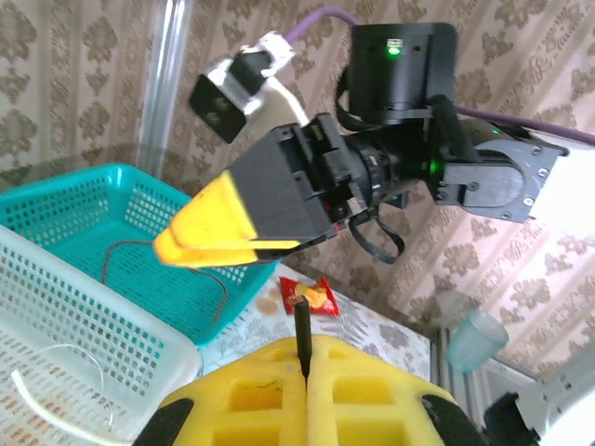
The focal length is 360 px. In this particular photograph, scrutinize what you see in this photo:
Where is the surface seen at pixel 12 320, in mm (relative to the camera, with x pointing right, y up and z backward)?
(-346, -116, -431)

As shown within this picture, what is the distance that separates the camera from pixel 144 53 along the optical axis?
2.182ft

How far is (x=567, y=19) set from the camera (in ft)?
1.680

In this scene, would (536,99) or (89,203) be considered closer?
(536,99)

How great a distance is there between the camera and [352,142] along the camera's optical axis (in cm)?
22.2

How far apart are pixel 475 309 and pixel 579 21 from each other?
474 mm

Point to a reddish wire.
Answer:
[126,242]

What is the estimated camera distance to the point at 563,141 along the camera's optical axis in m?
0.243

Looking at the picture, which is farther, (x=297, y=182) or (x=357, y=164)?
(x=357, y=164)

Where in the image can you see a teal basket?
(85, 179)

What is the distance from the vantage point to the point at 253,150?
174 mm

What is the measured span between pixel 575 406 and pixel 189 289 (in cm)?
51.9

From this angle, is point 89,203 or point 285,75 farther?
point 285,75

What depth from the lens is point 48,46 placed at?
0.497m

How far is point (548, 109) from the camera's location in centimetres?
56.0

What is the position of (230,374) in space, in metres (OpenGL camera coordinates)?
(-0.014, -0.030, -0.073)

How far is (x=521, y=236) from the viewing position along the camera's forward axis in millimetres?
639

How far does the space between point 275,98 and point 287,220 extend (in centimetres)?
9.1

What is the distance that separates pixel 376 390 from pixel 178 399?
0.038 meters

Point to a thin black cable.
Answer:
(302, 327)
